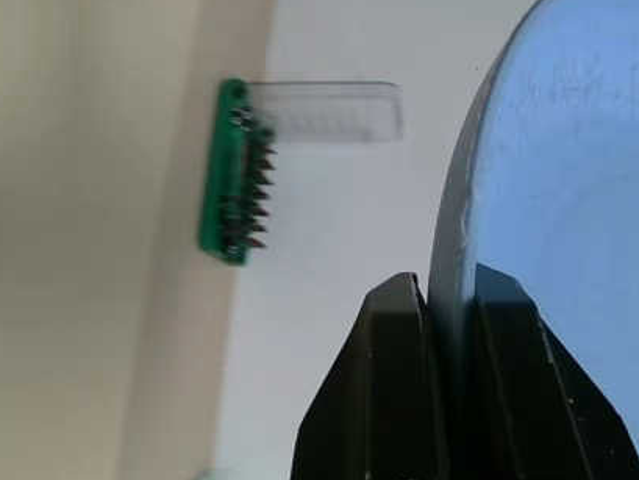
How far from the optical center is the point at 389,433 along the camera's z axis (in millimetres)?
62

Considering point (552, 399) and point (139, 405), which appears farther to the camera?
point (139, 405)

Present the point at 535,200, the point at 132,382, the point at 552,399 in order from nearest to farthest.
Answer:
1. the point at 552,399
2. the point at 535,200
3. the point at 132,382

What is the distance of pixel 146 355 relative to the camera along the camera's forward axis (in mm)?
436

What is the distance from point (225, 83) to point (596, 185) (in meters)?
0.469

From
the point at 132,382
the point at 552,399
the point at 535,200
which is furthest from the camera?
the point at 132,382

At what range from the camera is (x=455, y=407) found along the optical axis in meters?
0.073

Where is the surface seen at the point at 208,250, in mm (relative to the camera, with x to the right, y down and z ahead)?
(-97, 10, 554)

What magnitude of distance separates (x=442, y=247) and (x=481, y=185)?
10 millimetres

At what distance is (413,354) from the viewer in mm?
71

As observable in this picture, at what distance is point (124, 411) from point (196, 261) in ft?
0.521

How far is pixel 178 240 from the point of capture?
0.495 m

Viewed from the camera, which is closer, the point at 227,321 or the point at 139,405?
the point at 139,405

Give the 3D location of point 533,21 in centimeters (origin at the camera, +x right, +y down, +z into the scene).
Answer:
(4.4, -4.5, 12.3)

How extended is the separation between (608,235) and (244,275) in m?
0.540

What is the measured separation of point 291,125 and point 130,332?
0.323 meters

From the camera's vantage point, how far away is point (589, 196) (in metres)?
0.139

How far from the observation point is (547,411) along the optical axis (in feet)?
0.208

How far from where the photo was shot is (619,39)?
5.89 inches

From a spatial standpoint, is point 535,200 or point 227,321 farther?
point 227,321

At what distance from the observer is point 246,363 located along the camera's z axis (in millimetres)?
643

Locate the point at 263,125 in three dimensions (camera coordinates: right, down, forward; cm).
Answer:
(-5.7, -11.6, 63.8)

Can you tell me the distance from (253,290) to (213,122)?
186 mm
